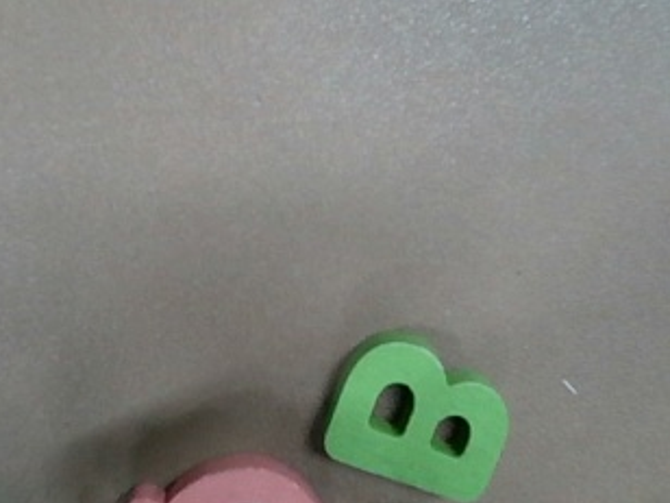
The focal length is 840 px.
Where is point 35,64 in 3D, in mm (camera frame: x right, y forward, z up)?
(-53, 146, 33)

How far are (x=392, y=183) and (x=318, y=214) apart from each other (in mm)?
15

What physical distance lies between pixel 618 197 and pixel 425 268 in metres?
0.038

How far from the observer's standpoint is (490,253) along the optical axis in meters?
0.157

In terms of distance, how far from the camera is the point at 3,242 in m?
0.150

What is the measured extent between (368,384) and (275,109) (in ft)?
0.170

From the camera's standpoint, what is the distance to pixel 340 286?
0.156 metres

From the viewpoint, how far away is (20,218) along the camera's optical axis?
149mm

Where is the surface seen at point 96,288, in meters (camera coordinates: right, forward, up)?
(-0.044, 0.152, -0.007)

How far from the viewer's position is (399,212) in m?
0.155

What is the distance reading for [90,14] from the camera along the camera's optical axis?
0.478 feet

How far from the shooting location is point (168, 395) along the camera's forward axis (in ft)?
0.512

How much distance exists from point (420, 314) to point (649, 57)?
0.062 metres

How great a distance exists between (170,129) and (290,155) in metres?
0.022

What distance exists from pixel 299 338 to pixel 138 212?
3.8 cm

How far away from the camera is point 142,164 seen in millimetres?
150

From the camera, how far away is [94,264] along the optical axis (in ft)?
0.498

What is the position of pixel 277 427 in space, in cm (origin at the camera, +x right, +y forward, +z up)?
(-1.1, 15.9, -3.3)
